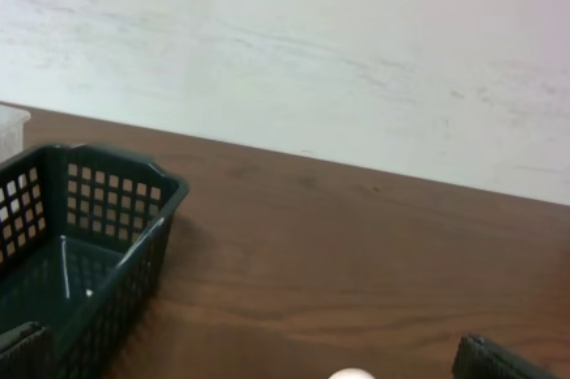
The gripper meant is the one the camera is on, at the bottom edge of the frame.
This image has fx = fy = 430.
The distance separating the dark basket at (33,247) from the fingertips is 12.1 inches.
